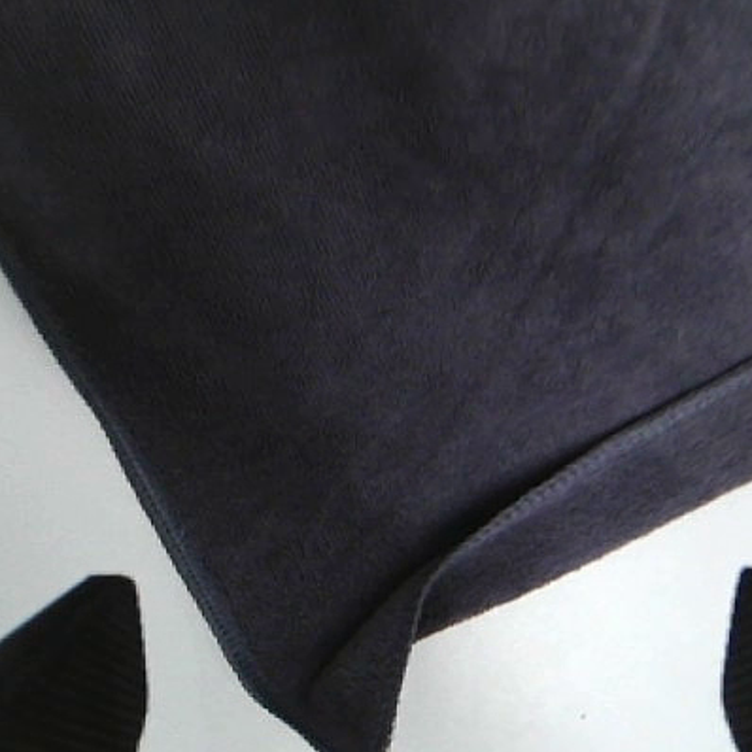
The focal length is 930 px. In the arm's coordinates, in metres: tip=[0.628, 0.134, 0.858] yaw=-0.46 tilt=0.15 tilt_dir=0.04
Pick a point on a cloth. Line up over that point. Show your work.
Cloth: at (458, 322)
Spot straight below the gripper: (364, 379)
Offset right in the picture ≈ 0.024 m
Offset up in the picture ≈ 0.015 m
Picture right, in the arm's axes = (cos(yaw), sin(yaw)) = (cos(-0.46), sin(-0.46)) = (0.896, -0.444)
Picture up, in the arm's axes = (-sin(yaw), cos(yaw)) = (0.444, 0.896)
Move = offset right · picture right + offset up · picture up = 0.024 · (0.896, -0.444) + 0.015 · (0.444, 0.896) = (0.028, 0.003) m
Target = tip + move = (0.628, 0.134) + (0.028, 0.003) = (0.656, 0.137) m
Distance to move = √(0.028² + 0.003²) = 0.028 m
Lined up already (within 0.02 m)? 0.028 ≥ 0.02, so no
